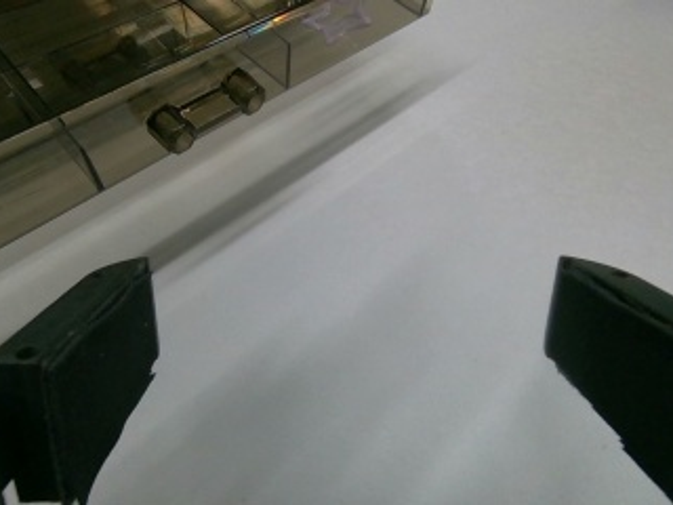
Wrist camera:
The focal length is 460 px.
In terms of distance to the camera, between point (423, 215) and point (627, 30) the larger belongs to point (627, 30).
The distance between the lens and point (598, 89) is 226 mm.
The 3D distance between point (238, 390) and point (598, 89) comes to 214 mm.
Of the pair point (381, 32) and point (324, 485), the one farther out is point (381, 32).
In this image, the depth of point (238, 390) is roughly 133 mm.
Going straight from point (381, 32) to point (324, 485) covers 160 mm.
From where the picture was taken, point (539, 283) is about 162 mm away.
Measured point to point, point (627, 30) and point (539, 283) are 182 mm apart.
